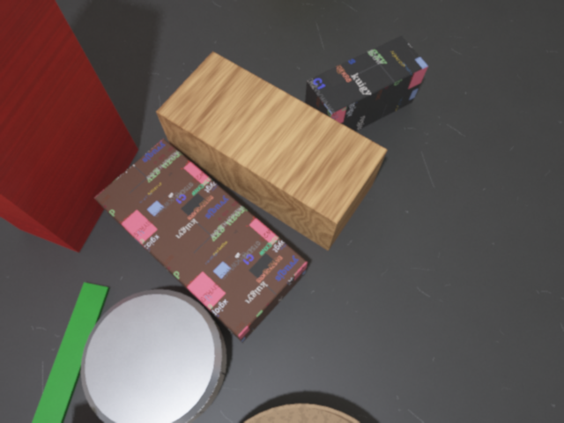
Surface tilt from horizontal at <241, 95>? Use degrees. 0 deg
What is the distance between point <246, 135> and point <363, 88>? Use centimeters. 9.6 cm
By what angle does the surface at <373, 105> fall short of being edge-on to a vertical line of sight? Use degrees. 0 deg
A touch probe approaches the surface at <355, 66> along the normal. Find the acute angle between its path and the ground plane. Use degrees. 90 deg
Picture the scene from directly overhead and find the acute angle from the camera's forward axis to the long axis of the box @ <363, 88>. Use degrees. 59 deg
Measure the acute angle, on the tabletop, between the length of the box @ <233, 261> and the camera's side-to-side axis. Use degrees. 42 deg
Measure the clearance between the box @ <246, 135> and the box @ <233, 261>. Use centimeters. 0.5 cm
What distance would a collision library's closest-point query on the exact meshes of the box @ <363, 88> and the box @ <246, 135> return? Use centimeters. 0.9 cm
